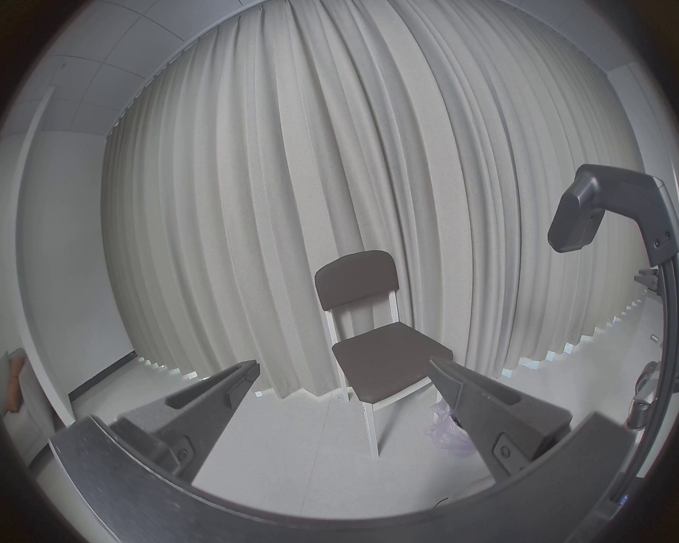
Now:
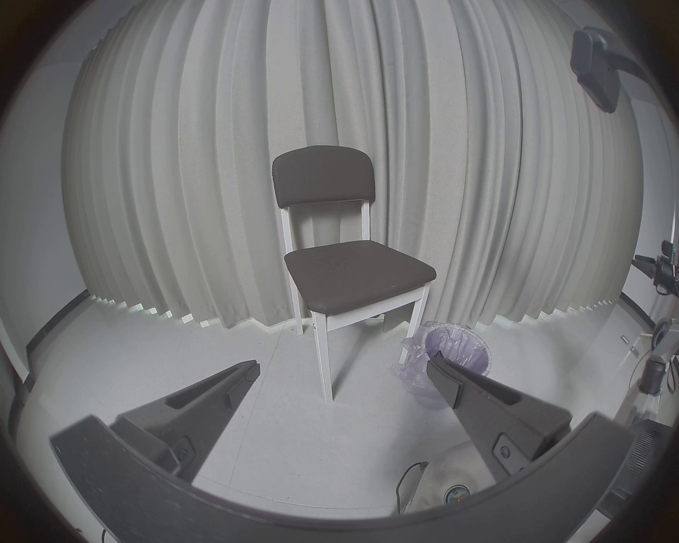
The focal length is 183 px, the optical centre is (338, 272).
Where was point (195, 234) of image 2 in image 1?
[252, 327]
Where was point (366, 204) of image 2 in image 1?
[392, 292]
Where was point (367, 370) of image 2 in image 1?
[406, 428]
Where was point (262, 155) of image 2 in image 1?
[303, 265]
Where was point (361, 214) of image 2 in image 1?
[389, 301]
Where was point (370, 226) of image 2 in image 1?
[397, 309]
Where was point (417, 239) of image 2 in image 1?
[438, 317]
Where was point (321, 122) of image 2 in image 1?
[346, 231]
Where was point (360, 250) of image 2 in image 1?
[391, 336]
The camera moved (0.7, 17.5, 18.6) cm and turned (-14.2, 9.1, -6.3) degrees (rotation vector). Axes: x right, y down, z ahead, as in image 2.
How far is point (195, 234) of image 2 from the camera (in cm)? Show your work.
In image 1: (252, 327)
Lens distortion: too large to triangulate
Depth ≈ 63.9 cm
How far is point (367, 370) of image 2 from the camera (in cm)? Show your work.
In image 1: (406, 428)
Lens distortion: too large to triangulate
Depth ≈ 67.3 cm
